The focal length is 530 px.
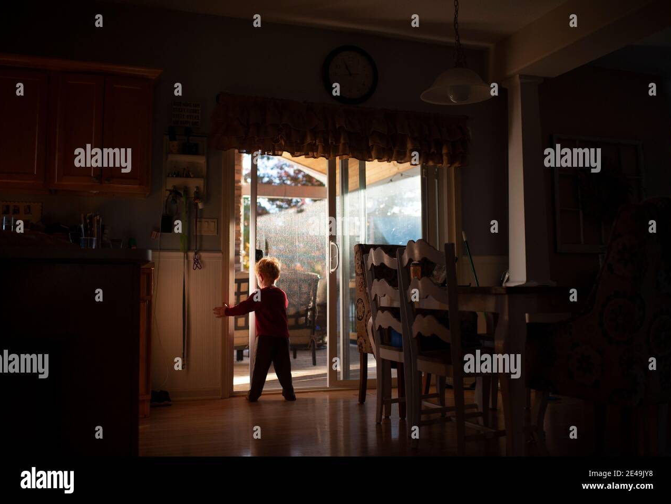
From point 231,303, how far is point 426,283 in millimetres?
2021

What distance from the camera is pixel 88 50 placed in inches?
151

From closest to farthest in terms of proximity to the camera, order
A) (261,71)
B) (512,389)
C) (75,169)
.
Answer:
(512,389) < (75,169) < (261,71)

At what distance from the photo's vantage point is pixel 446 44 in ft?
15.4

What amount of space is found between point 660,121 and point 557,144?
1397 millimetres

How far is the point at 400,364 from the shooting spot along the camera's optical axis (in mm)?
3050

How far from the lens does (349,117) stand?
4.22m

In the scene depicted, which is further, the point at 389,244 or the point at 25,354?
the point at 389,244

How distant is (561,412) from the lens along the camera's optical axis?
3.32 meters

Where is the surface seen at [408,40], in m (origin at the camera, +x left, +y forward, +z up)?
(-0.63, 4.61, 1.82)

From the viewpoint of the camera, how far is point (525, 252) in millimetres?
4410

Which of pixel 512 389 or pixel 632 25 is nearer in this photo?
pixel 512 389

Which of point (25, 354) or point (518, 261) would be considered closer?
point (25, 354)

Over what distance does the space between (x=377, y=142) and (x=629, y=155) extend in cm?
272

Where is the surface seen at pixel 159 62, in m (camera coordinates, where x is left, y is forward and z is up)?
(1.31, 3.98, 1.41)

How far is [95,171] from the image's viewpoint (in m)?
3.50

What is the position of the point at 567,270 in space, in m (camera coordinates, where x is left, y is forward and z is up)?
(-2.13, 4.89, -0.17)

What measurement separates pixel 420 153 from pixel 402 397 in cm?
217

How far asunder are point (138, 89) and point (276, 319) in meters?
1.84

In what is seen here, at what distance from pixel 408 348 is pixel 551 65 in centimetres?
292

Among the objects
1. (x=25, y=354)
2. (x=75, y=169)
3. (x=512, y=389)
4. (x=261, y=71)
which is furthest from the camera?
(x=261, y=71)

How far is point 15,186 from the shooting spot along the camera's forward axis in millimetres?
3413

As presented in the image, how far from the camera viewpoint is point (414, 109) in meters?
4.57
